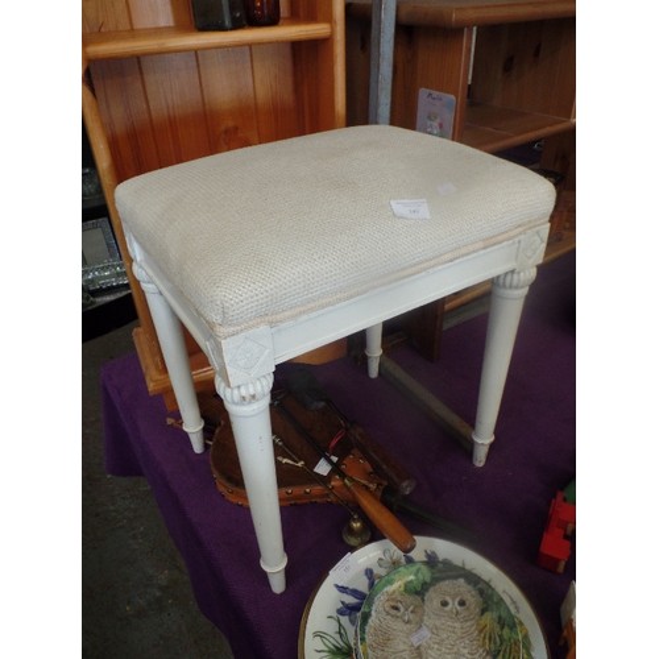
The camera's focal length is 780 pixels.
[INFO] the carved rosette corner block at pixel (243,359) - width: 0.052 metres.
[INFO] estimated depth of the carved rosette corner block at pixel (243,359): 0.668 metres.
[INFO] the red toy at pixel (558,534) depth value: 0.887 metres.
